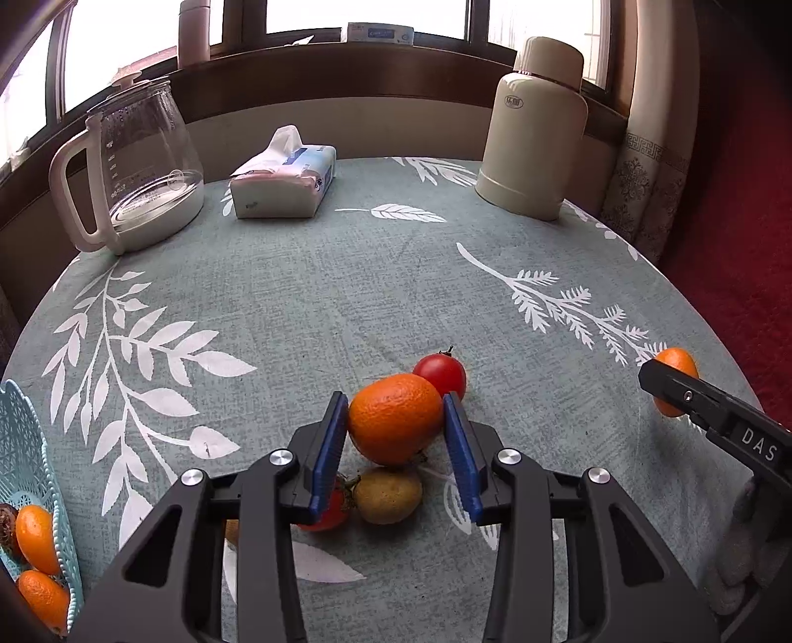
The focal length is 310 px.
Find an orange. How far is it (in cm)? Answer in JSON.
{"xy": [397, 414], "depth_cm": 10.4}
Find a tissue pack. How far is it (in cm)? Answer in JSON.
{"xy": [287, 179], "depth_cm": 25.8}
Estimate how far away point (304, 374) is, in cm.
16.1
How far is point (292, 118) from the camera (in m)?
0.435
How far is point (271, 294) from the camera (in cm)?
20.0
